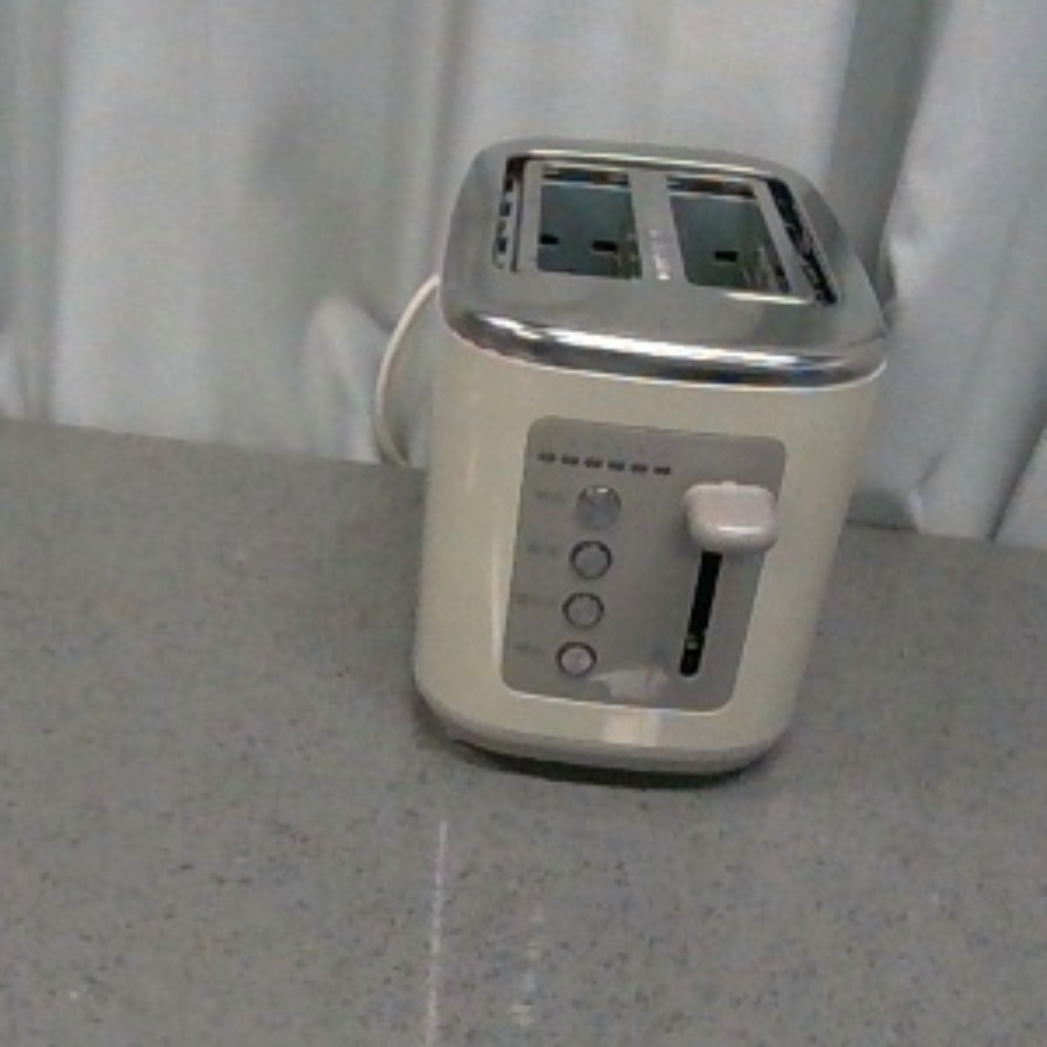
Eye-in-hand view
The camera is 34.4 cm above the work surface.
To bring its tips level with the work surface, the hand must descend 27.3 cm.
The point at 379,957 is 0.0 cm above the work surface.
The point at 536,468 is 13.8 cm above the work surface.
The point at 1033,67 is 23.5 cm above the work surface.
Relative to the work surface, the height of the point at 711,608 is 9.3 cm.
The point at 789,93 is 21.2 cm above the work surface.
